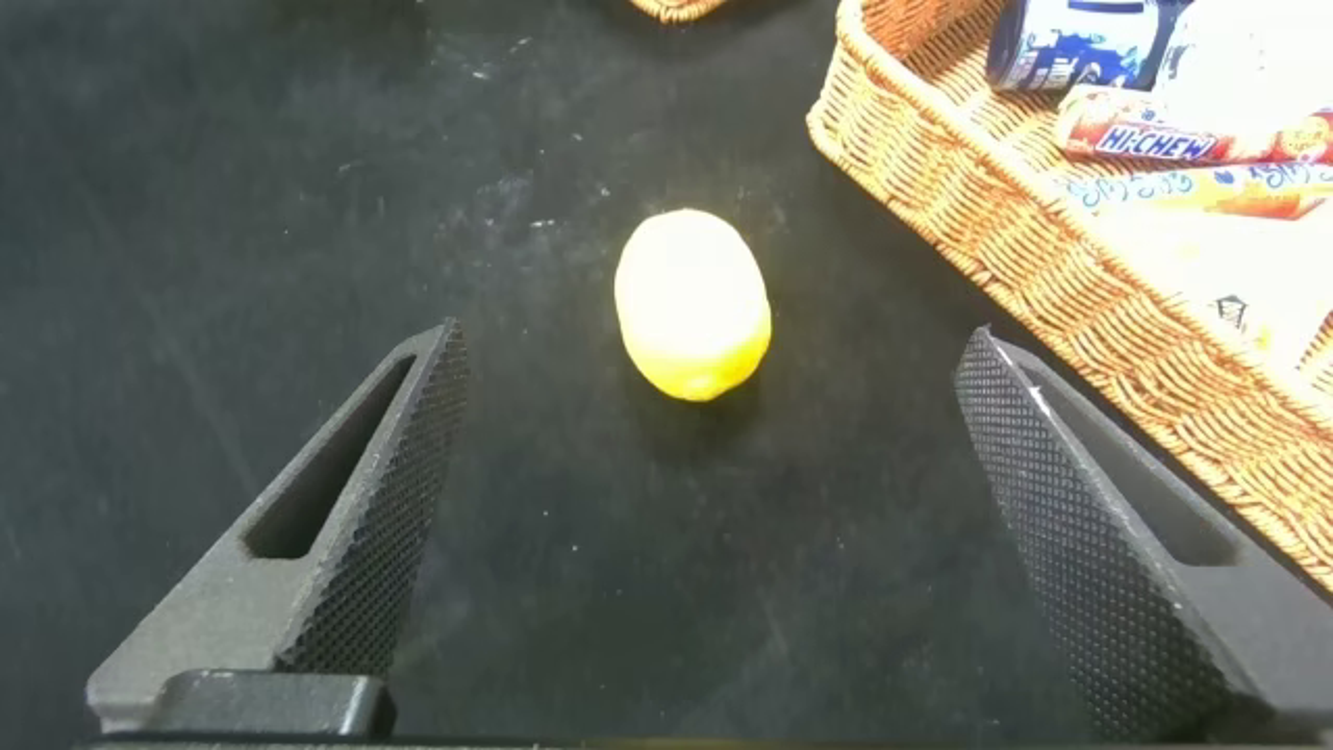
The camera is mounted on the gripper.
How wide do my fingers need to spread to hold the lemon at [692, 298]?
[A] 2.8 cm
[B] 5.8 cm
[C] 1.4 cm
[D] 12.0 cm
[B]
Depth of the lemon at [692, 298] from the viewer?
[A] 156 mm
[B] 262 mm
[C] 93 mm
[B]
